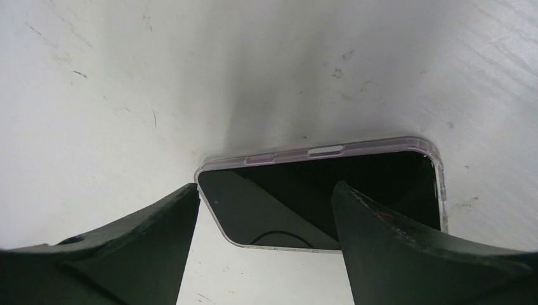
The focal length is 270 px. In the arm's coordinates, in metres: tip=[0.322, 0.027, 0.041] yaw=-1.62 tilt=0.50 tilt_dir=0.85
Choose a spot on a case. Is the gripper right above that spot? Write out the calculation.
Case: at (330, 191)
Where the gripper would land: (281, 165)
Offset right in the image ≈ 0.031 m
Offset up in the image ≈ -0.011 m
Image right, in the arm's axes = (cos(yaw), sin(yaw)) = (cos(-1.62), sin(-1.62)) = (-0.049, -0.999)
Image up, in the arm's axes = (-sin(yaw), cos(yaw)) = (0.999, -0.049)
Move = offset right × image right + offset up × image up = 0.031 × (-0.049, -0.999) + (-0.011) × (0.999, -0.049) = (-0.013, -0.030) m
New position = tip + move = (0.322, 0.027) + (-0.013, -0.030) = (0.309, -0.003) m
Distance to move = √((-0.013)² + (-0.030)²) = 0.033 m
Lined up (within 0.02 m)? 0.033 ≥ 0.02, so no
